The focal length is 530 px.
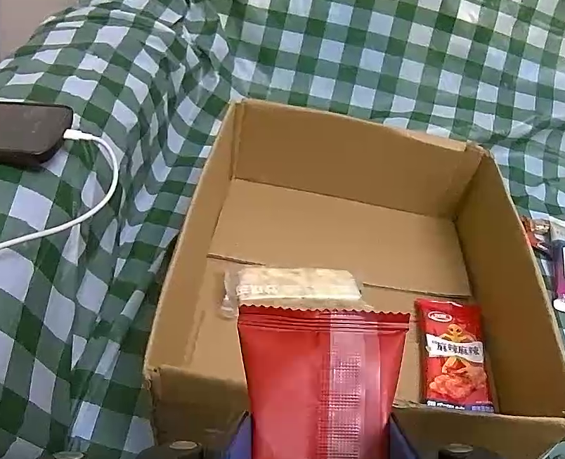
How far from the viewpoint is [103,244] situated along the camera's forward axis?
445 mm

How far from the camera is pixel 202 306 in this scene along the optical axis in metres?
0.428

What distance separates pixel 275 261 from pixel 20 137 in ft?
0.827

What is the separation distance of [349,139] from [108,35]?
0.295 m

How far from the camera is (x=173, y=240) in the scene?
20.73 inches

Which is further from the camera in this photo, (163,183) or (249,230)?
(163,183)

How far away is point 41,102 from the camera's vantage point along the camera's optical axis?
40.3cm

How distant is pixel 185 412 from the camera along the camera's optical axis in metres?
0.283

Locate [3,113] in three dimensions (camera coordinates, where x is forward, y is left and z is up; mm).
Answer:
(381, 230, 101)

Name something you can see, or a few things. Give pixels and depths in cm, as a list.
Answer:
- pale cracker pack (296, 285): 43.3 cm
- small red snack pack (454, 355): 41.3 cm
- plain red snack packet (320, 389): 14.1 cm

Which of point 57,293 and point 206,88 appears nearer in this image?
point 57,293

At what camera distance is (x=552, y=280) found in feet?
1.833

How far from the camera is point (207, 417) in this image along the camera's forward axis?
28.4cm

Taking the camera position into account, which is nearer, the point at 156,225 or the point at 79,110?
the point at 79,110

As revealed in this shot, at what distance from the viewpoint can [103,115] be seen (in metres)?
0.460

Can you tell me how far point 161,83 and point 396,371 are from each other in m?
0.521

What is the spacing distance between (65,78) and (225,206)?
21.0 cm

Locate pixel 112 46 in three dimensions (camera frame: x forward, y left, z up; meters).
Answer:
(0.533, 0.188, 0.205)
